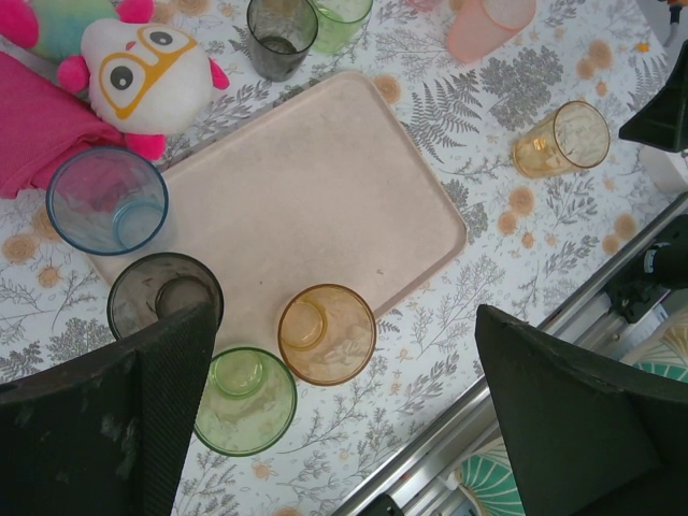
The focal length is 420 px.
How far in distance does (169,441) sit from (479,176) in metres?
0.529

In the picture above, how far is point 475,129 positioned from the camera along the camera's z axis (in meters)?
0.565

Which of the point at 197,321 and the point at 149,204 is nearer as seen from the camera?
the point at 197,321

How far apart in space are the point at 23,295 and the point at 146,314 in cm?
13.1

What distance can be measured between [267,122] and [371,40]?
0.595 feet

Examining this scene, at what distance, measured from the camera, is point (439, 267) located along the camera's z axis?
1.738ft

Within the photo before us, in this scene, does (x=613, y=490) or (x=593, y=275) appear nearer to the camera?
(x=613, y=490)

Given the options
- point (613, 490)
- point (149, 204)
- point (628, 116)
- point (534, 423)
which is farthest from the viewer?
point (628, 116)

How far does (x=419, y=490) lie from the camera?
1.651ft

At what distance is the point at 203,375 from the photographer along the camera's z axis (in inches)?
5.42

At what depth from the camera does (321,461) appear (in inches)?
18.71

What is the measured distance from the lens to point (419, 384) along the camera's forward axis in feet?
1.684

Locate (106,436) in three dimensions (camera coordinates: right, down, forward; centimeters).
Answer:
(-4.6, 3.5, 8.3)

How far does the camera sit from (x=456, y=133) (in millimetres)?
557

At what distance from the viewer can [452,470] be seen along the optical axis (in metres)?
0.425

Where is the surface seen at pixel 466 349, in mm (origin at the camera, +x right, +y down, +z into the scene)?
(160, 115, 533)

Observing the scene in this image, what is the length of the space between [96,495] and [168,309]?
1.262ft

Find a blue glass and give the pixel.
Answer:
(108,198)
